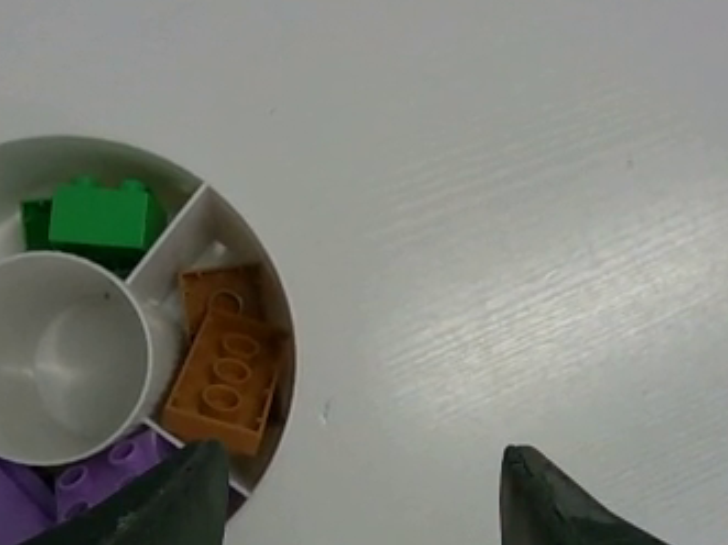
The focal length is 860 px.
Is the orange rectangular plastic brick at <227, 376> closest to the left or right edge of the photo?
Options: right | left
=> left
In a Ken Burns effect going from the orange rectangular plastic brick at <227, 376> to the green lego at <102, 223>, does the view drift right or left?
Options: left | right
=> left
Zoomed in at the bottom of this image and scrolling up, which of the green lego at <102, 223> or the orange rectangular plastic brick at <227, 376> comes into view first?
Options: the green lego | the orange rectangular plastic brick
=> the orange rectangular plastic brick
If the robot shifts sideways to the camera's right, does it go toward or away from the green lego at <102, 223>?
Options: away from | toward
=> away from
